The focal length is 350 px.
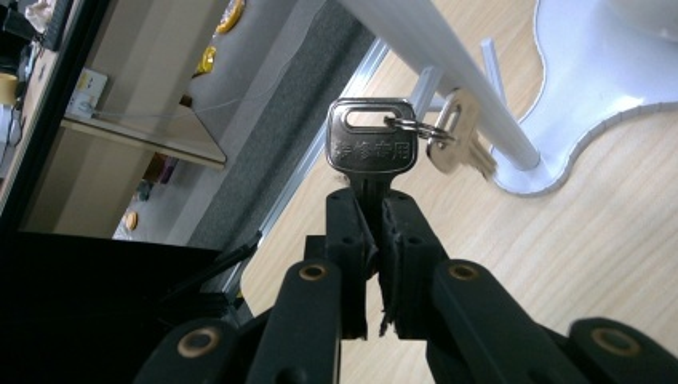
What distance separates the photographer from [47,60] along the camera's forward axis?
103.9 cm

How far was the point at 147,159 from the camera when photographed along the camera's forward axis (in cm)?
139.9

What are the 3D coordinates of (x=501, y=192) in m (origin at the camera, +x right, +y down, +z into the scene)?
(0.133, 0.000, 0.284)

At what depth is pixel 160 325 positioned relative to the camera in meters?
1.139

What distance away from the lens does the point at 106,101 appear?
1172 millimetres

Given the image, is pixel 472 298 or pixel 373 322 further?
pixel 373 322

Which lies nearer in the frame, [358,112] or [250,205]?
[358,112]

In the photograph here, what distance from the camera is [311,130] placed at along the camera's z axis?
50.43 inches

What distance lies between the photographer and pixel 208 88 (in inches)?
70.43

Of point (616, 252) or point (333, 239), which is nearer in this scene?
point (333, 239)

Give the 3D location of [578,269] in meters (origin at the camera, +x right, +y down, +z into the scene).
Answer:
(0.169, 0.055, 0.244)

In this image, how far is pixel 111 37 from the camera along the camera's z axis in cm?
106.0

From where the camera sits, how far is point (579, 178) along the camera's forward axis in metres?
0.252

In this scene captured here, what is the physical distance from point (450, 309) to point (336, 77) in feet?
4.115

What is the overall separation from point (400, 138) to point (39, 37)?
5.288 feet

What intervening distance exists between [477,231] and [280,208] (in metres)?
1.076

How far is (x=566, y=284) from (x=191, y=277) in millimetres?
1258

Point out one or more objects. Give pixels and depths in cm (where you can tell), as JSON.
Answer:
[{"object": "post", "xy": [446, 79], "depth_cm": 13.6}, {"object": "small ring", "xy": [408, 125]}, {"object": "silver key", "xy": [371, 148], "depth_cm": 10.4}]
